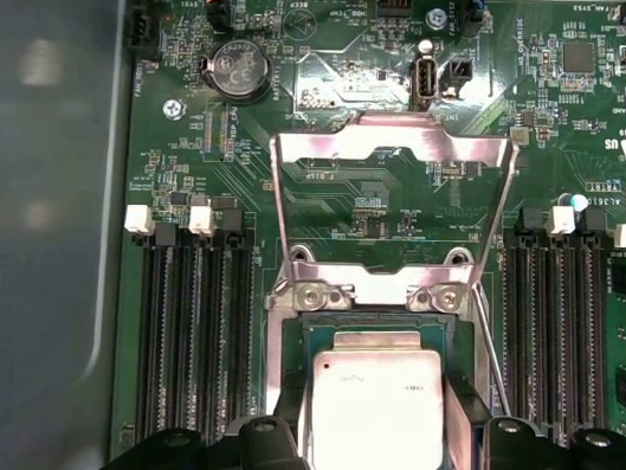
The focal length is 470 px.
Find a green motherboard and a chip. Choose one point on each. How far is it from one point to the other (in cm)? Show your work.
Green motherboard: at (556, 66), depth ≈ 17.0 cm
Chip: at (576, 52), depth ≈ 17.0 cm
Gap in the image plane ≈ 0.9 cm
Depth gap = 17.0 − 17.0 = 0.0 cm
Distance = √(gap in the image plane² + depth gap²) = √(0.9² + 0.0²) = 0.9 cm
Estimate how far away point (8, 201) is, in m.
0.114
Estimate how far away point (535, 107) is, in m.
0.169
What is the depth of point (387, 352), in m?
0.150
